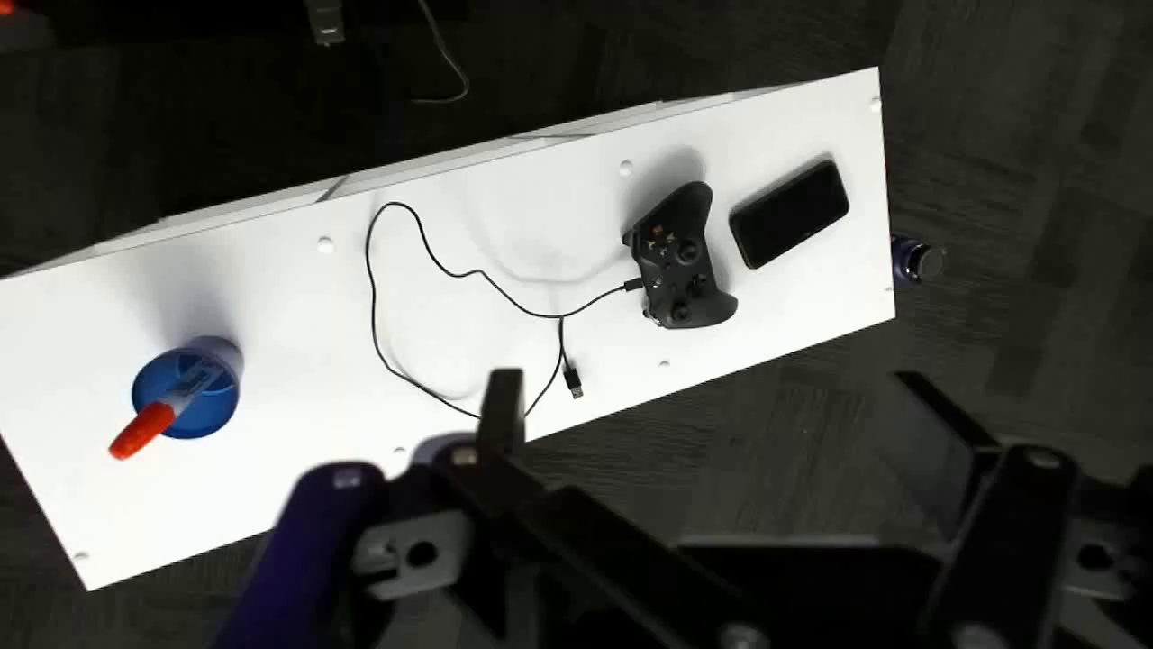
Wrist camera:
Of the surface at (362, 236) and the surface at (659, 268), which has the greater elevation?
surface at (659, 268)
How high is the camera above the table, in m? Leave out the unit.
0.652
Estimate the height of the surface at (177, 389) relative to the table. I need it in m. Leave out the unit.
0.067
